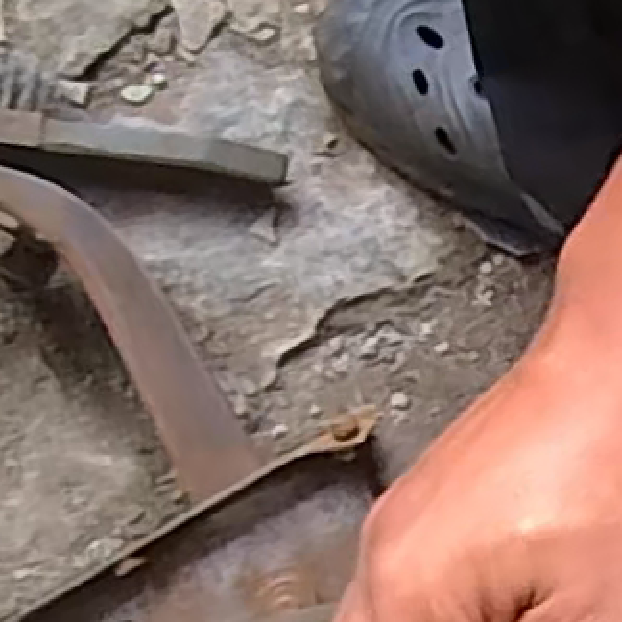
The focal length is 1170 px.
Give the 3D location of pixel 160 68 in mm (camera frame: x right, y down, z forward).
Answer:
(-81, -130, 621)

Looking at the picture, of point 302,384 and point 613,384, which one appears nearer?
point 613,384

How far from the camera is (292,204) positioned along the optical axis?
59.7cm

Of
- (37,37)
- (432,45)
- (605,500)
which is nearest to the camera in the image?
(605,500)

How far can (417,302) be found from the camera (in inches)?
23.65

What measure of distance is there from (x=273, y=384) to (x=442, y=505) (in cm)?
33.0

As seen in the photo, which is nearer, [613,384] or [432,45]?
[613,384]

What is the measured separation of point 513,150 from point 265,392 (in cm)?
17.7

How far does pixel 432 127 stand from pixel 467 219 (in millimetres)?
64

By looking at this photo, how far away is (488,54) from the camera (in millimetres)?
487

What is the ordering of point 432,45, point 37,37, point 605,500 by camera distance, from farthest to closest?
point 37,37 > point 432,45 > point 605,500

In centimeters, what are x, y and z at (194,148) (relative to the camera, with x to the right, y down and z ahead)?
(-5.7, -8.0, 57.4)

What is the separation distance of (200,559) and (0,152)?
230mm

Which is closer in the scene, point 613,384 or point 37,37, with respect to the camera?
point 613,384

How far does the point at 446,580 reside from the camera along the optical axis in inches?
10.16

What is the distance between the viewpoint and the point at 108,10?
0.621 metres

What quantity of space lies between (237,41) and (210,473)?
0.235m

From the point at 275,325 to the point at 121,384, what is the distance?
0.282 feet

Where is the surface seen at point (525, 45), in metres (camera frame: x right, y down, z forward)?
(0.085, -0.106, 0.463)

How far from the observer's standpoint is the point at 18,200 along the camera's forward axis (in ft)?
1.804

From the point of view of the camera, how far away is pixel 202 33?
24.57 inches

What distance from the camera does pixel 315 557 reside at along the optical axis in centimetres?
51.1

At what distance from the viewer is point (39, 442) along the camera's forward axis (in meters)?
0.597
